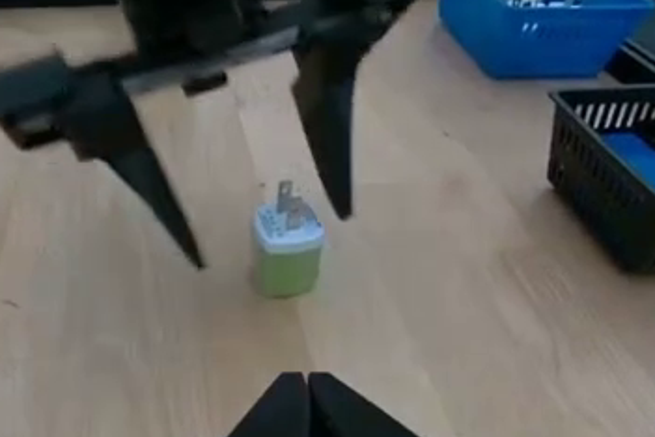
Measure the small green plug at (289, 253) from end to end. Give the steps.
Real size ≈ 5.4 cm
Edge pixels: (286, 180), (291, 295)
Size in pixels = √((291 − 286)² + (295 − 180)²) = 115 px
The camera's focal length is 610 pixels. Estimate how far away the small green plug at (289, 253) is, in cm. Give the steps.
Distance from the camera = focal length × real size / size in pixels = 610 × 5.4 / 115 = 28.6 cm
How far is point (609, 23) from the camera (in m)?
0.435
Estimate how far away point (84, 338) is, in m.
0.270
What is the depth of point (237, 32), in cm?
24.5
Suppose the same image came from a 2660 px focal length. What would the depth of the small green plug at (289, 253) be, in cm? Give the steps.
Distance from the camera = focal length × real size / size in pixels = 2660 × 5.4 / 115 = 124.9 cm
